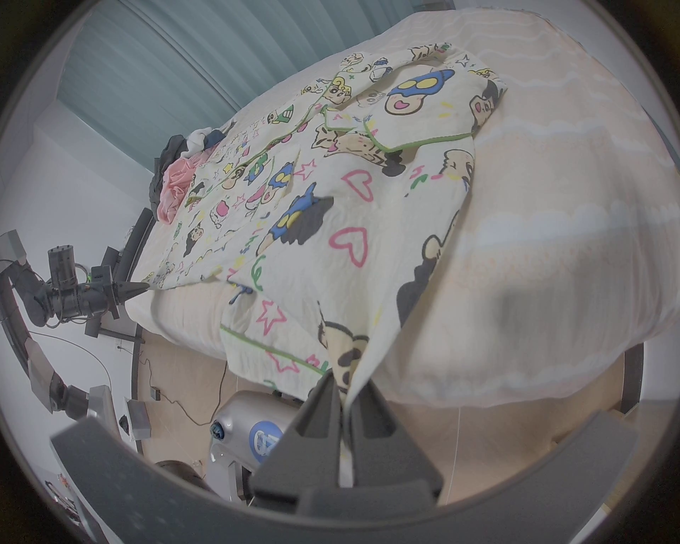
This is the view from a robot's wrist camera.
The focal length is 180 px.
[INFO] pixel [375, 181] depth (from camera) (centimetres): 10
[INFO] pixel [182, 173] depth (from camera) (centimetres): 45
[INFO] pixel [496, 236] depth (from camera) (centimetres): 7
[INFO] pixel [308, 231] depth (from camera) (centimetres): 9
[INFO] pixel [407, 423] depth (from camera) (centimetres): 38
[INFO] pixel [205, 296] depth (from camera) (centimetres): 17
